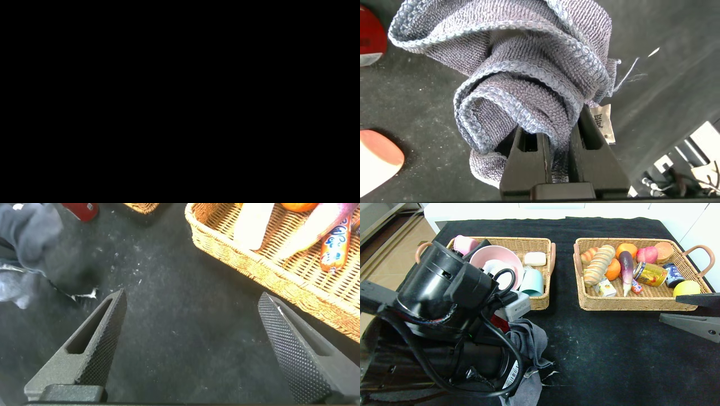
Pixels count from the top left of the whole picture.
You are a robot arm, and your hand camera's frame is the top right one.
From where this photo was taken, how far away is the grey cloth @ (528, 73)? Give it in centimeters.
Around 7.8 cm.
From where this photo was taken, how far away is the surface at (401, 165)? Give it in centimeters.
Around 19.0 cm.
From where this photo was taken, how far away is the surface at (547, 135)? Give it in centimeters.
Around 8.6 cm.
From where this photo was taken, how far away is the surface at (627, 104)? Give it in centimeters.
Around 27.5 cm.
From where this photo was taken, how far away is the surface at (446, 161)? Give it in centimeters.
Around 21.7 cm.
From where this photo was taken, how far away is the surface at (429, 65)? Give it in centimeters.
Around 18.1 cm.
